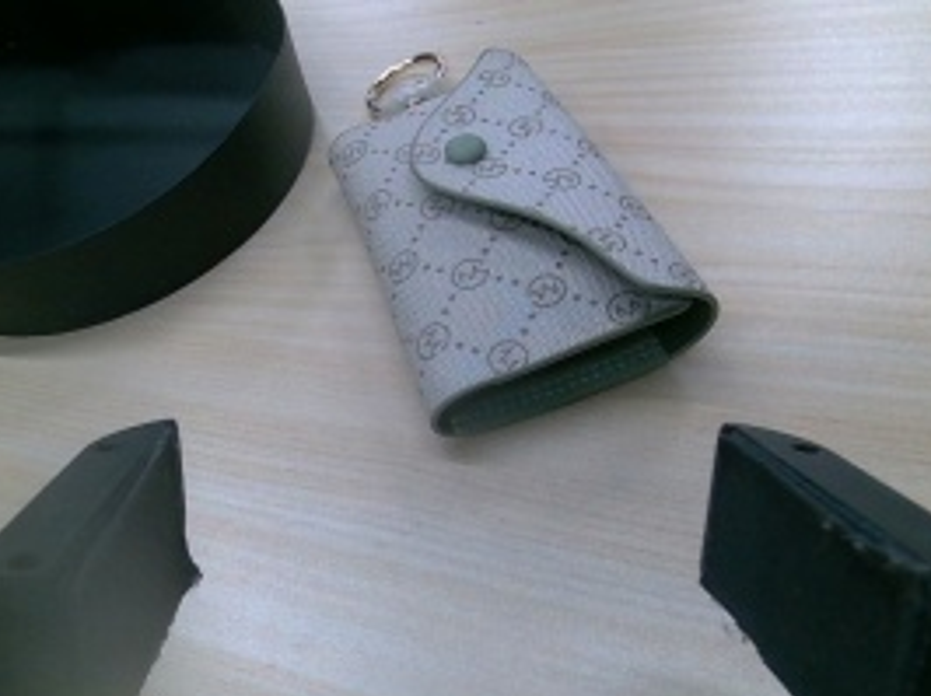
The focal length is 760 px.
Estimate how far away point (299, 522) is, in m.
0.173
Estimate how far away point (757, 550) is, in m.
0.087
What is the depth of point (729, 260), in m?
0.186
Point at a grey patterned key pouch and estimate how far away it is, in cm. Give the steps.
Position in the image: (519, 236)
Opposite edges: (380, 272), (619, 181)
Apparent size = sqrt((619 - 380)^2 + (272 - 181)^2) = 256 px
Physical size ≈ 5.9 cm
Depth = focal length * physical size / apparent size = 760 * 5.9 / 256 = 17.5 cm
